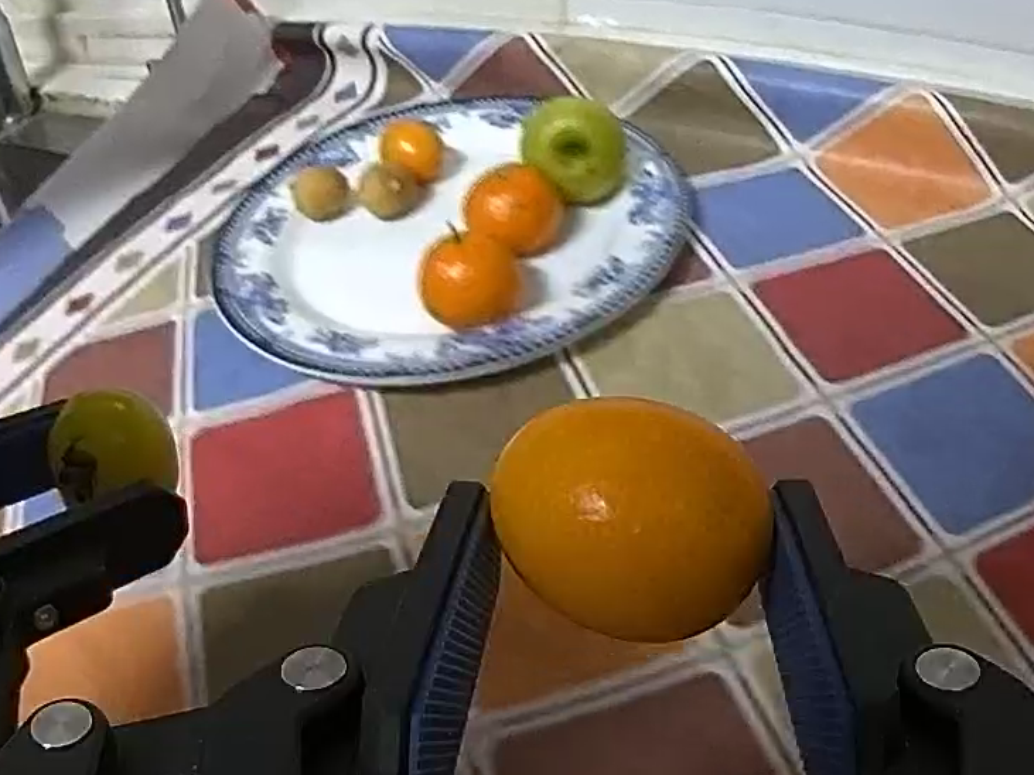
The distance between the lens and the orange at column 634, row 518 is 100 mm.
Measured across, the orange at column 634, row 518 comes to 37 mm.
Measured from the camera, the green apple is 384 mm away.
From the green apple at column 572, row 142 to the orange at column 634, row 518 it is 298 mm.
